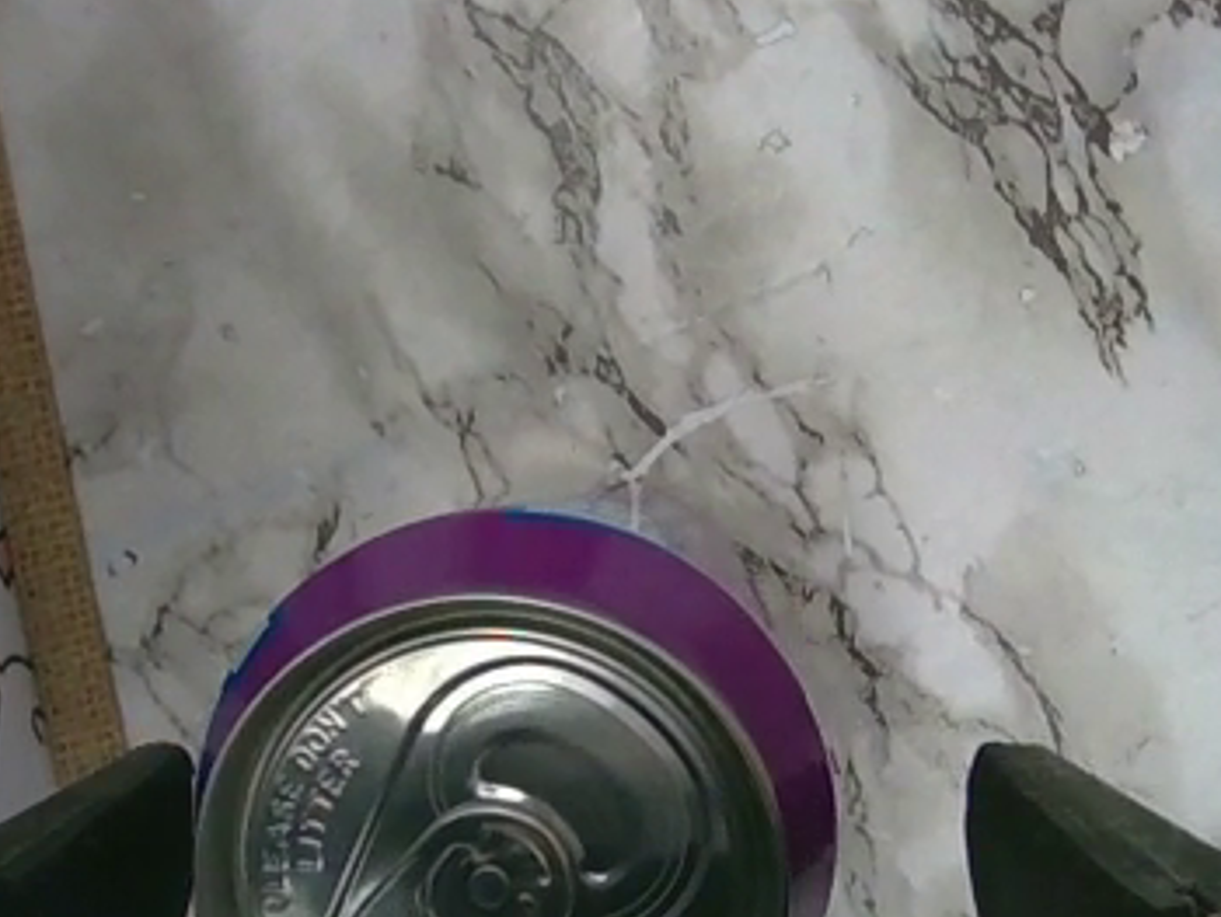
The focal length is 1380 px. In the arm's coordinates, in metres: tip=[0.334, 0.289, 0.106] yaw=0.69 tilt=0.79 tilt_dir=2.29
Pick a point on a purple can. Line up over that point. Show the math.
Purple can: at (518, 817)
Spot straight below the gripper: (582, 767)
Error right in the image ≈ -0.004 m
Error up in the image ≈ 0.002 m
Image right, in the arm's axes = (cos(yaw), sin(yaw)) = (cos(0.69), sin(0.69)) = (0.771, 0.637)
Image up, in the arm's axes = (-sin(yaw), cos(yaw)) = (-0.637, 0.771)
Move = error right × image right + error up × image up = -0.004 × (0.771, 0.637) + 0.002 × (-0.637, 0.771) = (-0.004, -0.001) m
Goal = tip + move = (0.334, 0.289) + (-0.004, -0.001) = (0.330, 0.288) m
Length of the move = √((-0.004)² + (-0.001)²) = 0.004 m
Already lined up (within 0.02 m)? 0.004 < 0.02, so yes
